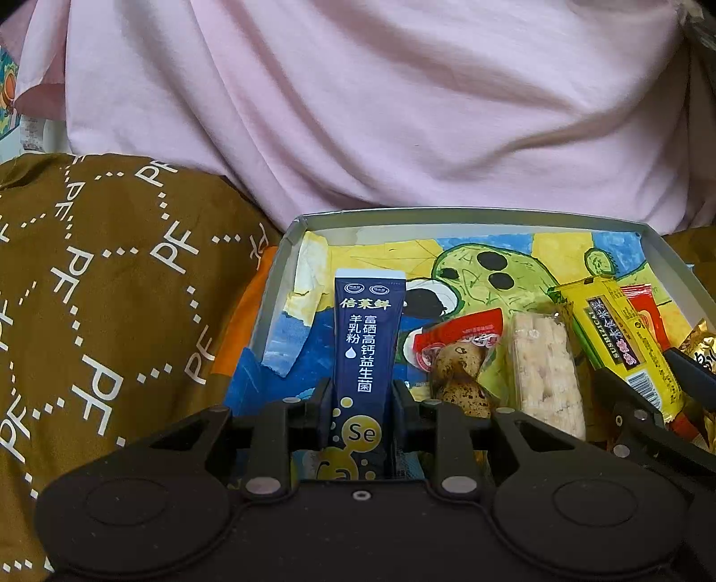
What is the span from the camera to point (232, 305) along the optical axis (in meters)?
0.21

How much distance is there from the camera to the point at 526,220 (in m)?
0.26

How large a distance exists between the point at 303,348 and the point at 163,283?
94 mm

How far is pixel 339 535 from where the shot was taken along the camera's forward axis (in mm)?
47

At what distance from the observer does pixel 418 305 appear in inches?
9.05

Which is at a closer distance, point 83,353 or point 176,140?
point 83,353

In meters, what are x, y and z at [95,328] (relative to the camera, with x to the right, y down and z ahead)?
(-0.138, 0.010, 0.133)

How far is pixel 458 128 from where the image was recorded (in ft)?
0.81

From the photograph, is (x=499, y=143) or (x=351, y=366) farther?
(x=499, y=143)

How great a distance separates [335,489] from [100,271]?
0.17 metres

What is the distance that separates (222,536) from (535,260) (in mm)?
281

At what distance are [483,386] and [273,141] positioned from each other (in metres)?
0.25

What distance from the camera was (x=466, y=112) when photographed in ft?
0.79

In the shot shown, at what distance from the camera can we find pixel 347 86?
236 mm

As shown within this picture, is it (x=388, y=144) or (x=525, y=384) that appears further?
(x=388, y=144)

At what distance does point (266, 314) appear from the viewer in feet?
0.64

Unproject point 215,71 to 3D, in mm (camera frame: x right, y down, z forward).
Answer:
(-122, -197, 208)
